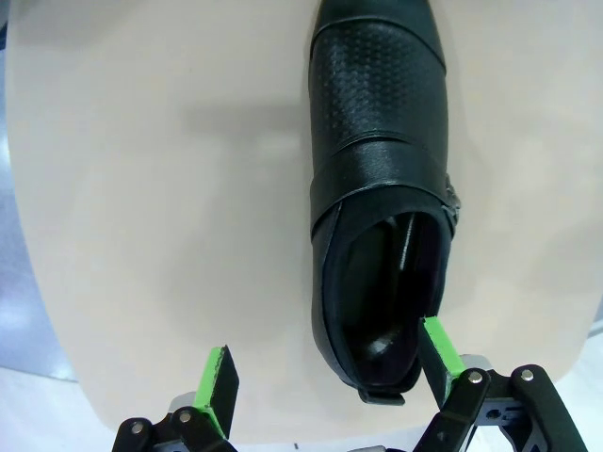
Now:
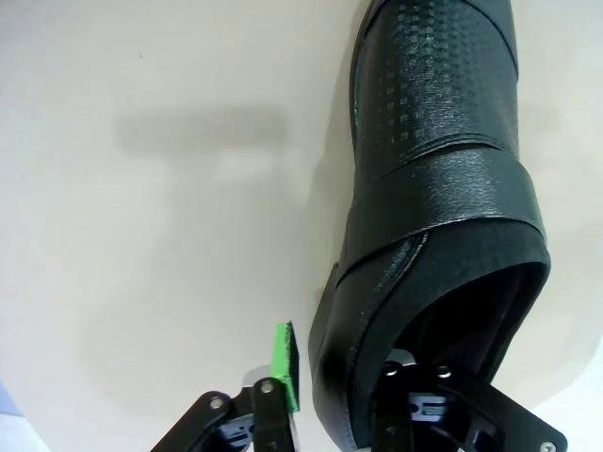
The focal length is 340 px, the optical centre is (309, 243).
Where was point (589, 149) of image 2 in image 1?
[561, 158]
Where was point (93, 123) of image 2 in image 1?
[153, 113]
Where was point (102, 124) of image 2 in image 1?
[159, 114]
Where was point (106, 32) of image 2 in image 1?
[165, 48]
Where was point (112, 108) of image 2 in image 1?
[167, 104]
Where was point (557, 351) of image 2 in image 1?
[530, 344]
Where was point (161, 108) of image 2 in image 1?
[202, 107]
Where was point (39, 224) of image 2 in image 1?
[104, 181]
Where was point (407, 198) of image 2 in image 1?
[343, 175]
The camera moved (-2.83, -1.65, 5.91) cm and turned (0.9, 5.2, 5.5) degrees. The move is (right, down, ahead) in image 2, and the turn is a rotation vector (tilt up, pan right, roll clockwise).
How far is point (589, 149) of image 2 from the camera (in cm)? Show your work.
Same point in image 1: (561, 158)
Lens distortion: too large to triangulate
Estimated depth ≈ 19.2 cm
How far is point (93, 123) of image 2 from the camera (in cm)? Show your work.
Same point in image 1: (153, 113)
Lens distortion: too large to triangulate
Estimated depth ≈ 12.9 cm
